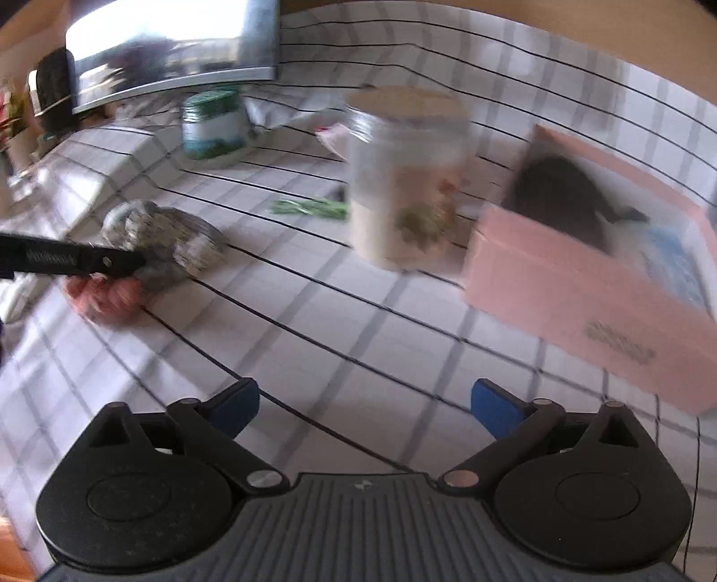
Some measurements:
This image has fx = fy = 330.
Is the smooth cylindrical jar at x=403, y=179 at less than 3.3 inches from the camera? no
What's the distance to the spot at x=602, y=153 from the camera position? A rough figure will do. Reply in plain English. Approximately 9 inches.
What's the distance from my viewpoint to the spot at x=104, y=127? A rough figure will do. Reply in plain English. It's about 15 inches away.
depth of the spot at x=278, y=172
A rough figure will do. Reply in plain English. It's 12 inches away.
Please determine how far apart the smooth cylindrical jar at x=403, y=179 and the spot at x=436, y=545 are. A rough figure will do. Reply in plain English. Looks like 6 inches.
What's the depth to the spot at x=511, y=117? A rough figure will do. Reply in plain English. The spot at x=511, y=117 sits about 11 inches away.
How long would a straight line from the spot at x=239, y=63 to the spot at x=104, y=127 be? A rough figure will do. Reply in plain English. Just about 13 inches.
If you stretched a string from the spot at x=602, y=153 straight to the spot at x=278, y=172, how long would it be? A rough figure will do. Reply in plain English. 12 inches
